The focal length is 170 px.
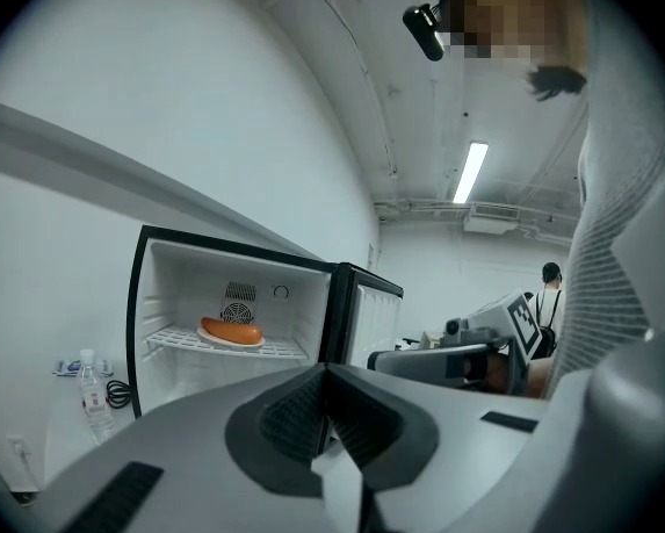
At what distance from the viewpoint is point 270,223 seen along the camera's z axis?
91.7 cm

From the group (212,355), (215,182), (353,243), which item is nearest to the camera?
(212,355)

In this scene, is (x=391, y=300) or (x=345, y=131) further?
(x=345, y=131)

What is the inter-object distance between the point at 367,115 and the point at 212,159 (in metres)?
1.700

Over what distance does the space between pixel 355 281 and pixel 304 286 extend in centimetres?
17.5

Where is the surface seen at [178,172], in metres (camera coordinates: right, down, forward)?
(-0.545, -0.347, 0.462)

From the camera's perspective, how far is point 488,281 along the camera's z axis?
2.648 meters

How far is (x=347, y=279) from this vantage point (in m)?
0.349

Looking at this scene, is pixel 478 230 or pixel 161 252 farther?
pixel 478 230

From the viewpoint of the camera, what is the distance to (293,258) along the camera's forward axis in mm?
350

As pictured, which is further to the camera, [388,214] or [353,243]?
[388,214]

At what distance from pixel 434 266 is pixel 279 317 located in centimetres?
327.4

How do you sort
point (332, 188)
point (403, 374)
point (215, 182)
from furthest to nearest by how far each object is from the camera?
1. point (332, 188)
2. point (215, 182)
3. point (403, 374)

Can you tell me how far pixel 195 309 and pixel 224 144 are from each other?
0.687 m

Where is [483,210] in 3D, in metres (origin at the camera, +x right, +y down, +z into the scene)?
(2.613, -0.994, 2.475)

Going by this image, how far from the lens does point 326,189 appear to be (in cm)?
145.9

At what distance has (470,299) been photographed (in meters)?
2.696

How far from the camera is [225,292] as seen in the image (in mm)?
461

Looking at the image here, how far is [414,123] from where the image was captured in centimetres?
155.4

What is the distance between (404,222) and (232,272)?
3547 mm

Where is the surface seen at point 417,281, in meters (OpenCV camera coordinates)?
(1.576, 0.269, 3.091)

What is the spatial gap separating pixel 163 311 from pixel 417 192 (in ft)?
10.703

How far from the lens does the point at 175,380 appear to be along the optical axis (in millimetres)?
343
